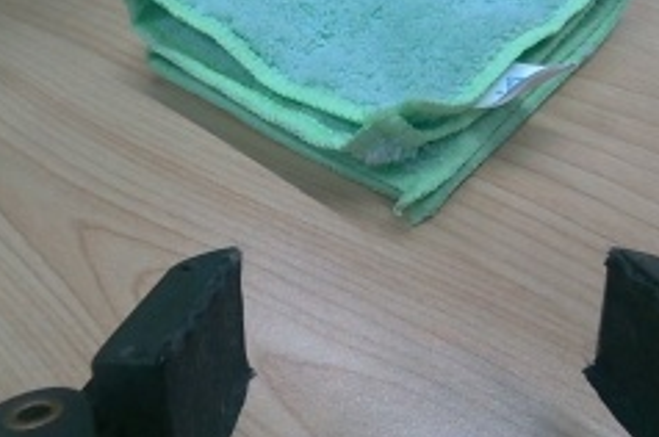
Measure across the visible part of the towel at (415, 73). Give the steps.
Physical span: about 13.1 cm
Endpoints: (159, 73), (569, 73)
Span in pixels = 569 - 159 = 410 px
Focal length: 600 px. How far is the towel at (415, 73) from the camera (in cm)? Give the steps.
Distance = focal length * physical span / span in pixels = 600 * 13.1 / 410 = 19.2 cm
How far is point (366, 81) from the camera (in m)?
0.165
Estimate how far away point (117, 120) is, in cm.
19.7
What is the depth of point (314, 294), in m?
0.145
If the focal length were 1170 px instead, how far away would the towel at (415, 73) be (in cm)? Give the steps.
Distance = focal length * physical span / span in pixels = 1170 * 13.1 / 410 = 37.4 cm
